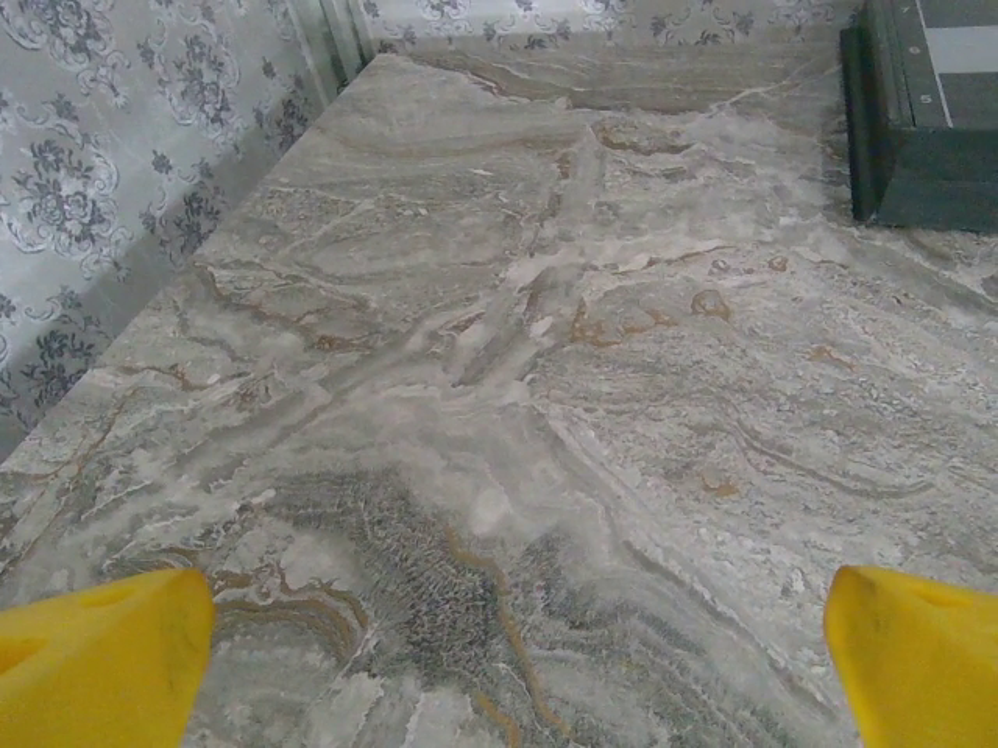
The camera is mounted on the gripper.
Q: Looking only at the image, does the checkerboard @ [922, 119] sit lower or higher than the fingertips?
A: higher
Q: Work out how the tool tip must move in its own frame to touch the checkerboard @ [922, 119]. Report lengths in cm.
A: right 13.9 / up 6.2 / forward 15.6
